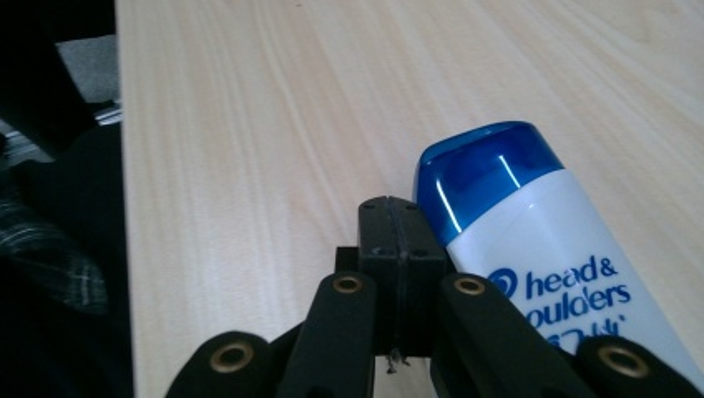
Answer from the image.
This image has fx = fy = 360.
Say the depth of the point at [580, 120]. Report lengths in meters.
0.143 m
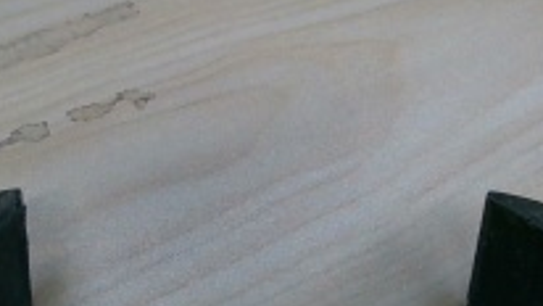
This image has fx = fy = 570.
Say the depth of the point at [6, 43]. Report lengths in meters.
0.133 m
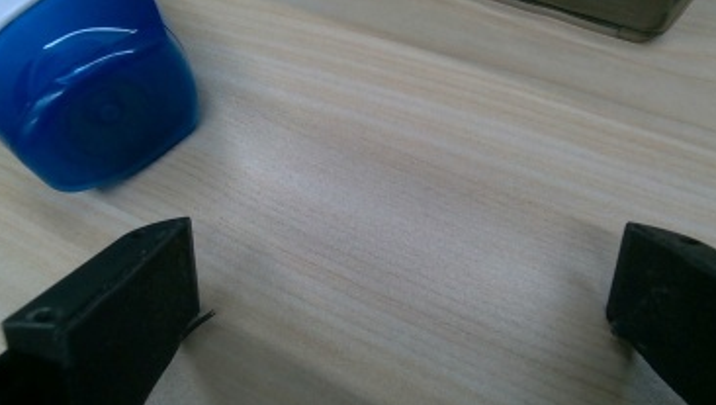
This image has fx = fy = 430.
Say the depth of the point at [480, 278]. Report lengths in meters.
0.100 m
